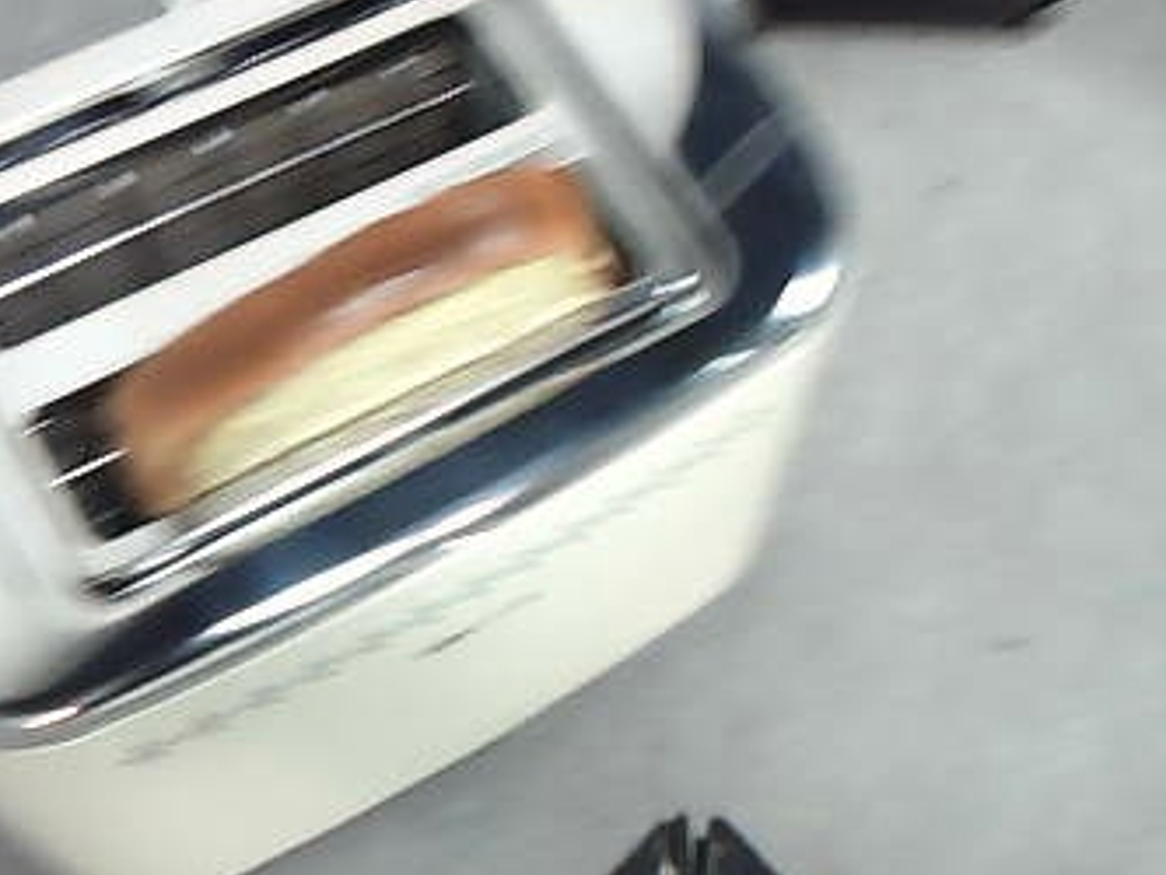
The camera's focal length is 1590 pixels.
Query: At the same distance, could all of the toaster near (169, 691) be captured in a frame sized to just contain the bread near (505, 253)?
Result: No
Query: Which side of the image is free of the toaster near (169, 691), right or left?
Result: Right
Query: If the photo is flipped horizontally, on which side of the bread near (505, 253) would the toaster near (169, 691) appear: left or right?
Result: Right
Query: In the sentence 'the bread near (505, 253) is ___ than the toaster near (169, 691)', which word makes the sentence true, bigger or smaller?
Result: Smaller
